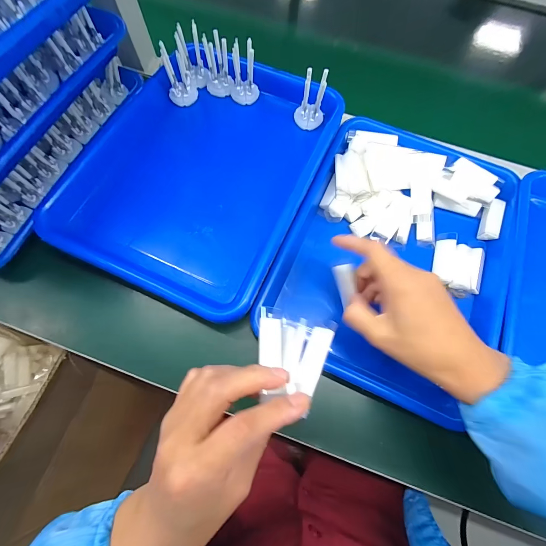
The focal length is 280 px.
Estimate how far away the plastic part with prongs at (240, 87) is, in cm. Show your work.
Endpoints: (248, 38), (248, 105)
Actual size ≈ 8.7 cm
Size in pixels = 105 − 38 = 67 px
Distance = focal length × actual size ÷ size in pixels = 280 × 8.7 ÷ 67 = 36.4 cm
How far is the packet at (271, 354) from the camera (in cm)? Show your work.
Endpoints: (262, 306), (266, 401)
Actual size ≈ 7.4 cm
Size in pixels = √((266 − 262)² + (401 − 306)²) = 95 px
Distance = focal length × actual size ÷ size in pixels = 280 × 7.4 ÷ 95 = 21.8 cm
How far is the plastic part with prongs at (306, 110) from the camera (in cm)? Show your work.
Endpoints: (311, 67), (304, 130)
Actual size ≈ 7.9 cm
Size in pixels = √((311 − 304)² + (130 − 67)²) = 63 px
Distance = focal length × actual size ÷ size in pixels = 280 × 7.9 ÷ 63 = 35.1 cm
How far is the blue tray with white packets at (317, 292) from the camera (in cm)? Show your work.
Endpoints: (448, 147), (352, 384)
Actual size ≈ 31.2 cm
Size in pixels = √((448 − 352)² + (384 − 147)²) = 256 px
Distance = focal length × actual size ÷ size in pixels = 280 × 31.2 ÷ 256 = 34.1 cm
